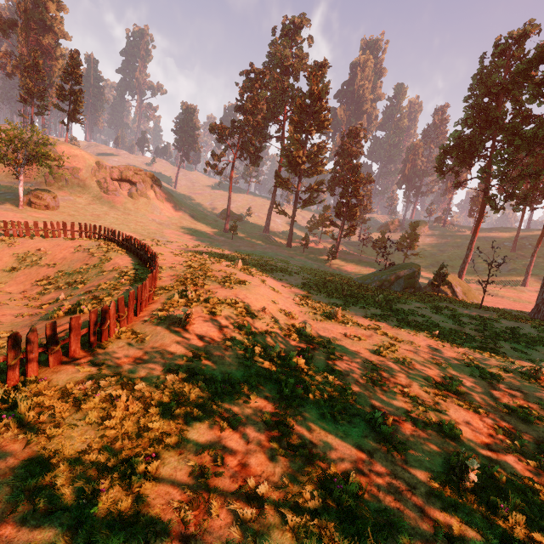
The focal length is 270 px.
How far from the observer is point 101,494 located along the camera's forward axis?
4.23 meters

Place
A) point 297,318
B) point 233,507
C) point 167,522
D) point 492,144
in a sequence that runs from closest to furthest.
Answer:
point 167,522, point 233,507, point 297,318, point 492,144

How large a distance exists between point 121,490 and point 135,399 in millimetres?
2156

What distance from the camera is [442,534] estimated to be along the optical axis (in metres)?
4.71

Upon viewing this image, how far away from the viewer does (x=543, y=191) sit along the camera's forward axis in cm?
3734

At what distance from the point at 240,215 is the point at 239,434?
2520 inches

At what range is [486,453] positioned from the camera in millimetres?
7043

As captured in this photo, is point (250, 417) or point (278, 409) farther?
point (278, 409)

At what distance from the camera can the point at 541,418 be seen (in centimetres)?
866

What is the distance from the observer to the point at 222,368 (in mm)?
8328

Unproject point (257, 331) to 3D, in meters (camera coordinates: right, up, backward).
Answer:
(-0.58, -2.44, -11.24)

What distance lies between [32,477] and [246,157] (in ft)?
195

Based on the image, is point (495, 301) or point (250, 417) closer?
point (250, 417)

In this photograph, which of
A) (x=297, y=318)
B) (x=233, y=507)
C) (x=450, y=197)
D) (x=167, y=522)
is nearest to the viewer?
(x=167, y=522)

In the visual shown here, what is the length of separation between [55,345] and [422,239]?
75.8 meters

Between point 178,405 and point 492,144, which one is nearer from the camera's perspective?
point 178,405

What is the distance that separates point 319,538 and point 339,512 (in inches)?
23.3

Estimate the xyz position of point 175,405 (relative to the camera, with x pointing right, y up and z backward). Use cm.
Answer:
(-224, -309, -631)

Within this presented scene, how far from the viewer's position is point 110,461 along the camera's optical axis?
4871 millimetres

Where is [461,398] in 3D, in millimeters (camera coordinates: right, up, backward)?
(6551, -4372, -9422)

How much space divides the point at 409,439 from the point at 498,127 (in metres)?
35.4

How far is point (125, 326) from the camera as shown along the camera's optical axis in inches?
381

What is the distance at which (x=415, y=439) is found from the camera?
7059mm
